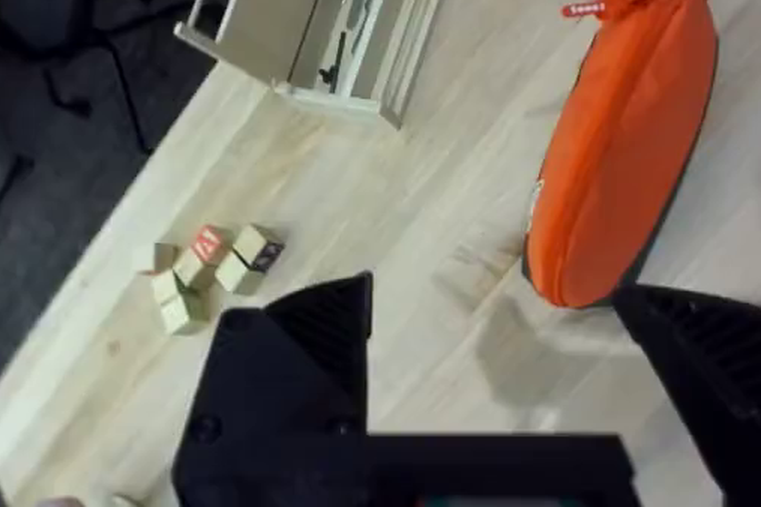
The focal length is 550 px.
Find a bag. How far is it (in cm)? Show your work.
Location: (625, 132)
Edges: (554, 127), (690, 151)
Size in pixels = √((690 - 554)² + (151 - 127)²) = 138 px
Actual size ≈ 8.8 cm
Depth = focal length × actual size / size in pixels = 550 × 8.8 / 138 = 35.1 cm
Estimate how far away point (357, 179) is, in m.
0.510
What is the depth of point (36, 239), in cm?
209.6
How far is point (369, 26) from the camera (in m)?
0.479
